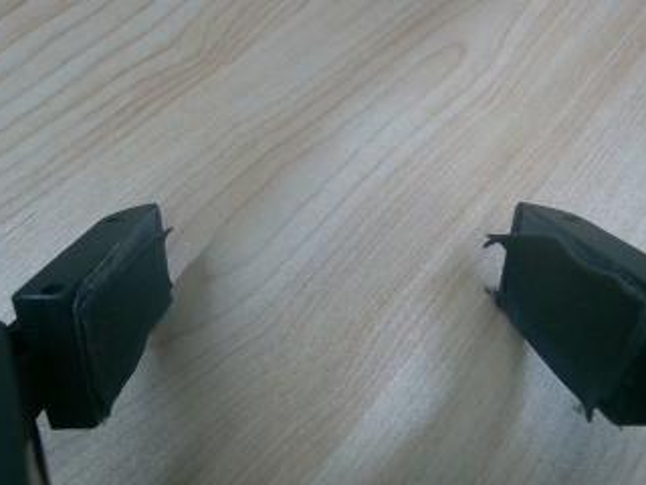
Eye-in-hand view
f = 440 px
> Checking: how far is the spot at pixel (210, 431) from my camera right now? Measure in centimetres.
It's about 9.3 cm away.
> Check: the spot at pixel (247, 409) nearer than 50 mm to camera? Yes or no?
no
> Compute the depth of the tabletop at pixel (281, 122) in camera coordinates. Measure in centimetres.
Maybe 12.4 cm.
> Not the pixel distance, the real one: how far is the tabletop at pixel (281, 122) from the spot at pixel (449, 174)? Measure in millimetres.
That's roughly 48 mm.
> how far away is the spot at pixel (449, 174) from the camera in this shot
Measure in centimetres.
About 11.9 cm from the camera.
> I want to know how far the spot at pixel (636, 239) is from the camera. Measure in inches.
I'd estimate 4.5 in.
